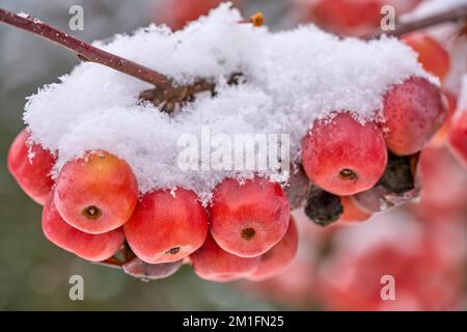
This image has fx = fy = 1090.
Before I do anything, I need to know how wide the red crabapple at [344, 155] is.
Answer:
Approximately 2.1 centimeters.
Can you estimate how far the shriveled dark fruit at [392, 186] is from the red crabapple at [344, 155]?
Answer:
They're about 3.2 centimeters apart.
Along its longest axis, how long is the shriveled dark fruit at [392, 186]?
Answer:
I'd put the shriveled dark fruit at [392, 186] at 2.0 centimeters.
